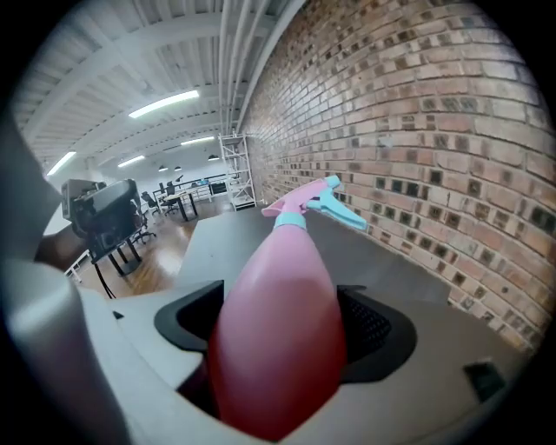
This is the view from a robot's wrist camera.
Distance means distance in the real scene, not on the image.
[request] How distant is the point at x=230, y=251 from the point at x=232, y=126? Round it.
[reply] As the crow flies, the point at x=232, y=126 to the point at x=230, y=251 is 4.8 m.
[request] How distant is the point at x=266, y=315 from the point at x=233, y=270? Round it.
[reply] As the crow flies, the point at x=233, y=270 to the point at x=266, y=315 is 0.4 m.
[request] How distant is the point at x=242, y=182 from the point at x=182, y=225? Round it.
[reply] As the crow flies, the point at x=182, y=225 to the point at x=242, y=182 is 2.3 m.
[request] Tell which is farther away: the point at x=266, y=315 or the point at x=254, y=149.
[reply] Out of the point at x=266, y=315 and the point at x=254, y=149, the one further from the camera is the point at x=254, y=149.
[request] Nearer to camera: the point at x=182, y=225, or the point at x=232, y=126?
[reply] Comparing the point at x=182, y=225 and the point at x=232, y=126, the smaller distance from the camera belongs to the point at x=182, y=225.
